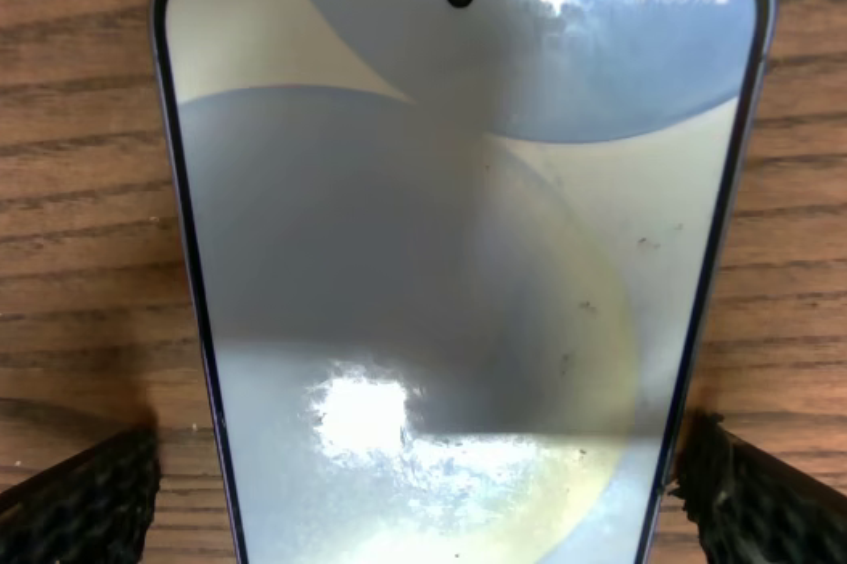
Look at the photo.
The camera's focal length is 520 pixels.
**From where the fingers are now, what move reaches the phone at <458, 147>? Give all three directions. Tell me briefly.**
Should be 0.8cm right, 5.7cm up and 0.1cm back.

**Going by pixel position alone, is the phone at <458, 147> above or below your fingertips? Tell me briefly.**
In the photo, the phone at <458, 147> is above the fingertips.

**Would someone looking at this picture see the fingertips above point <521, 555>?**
Yes.

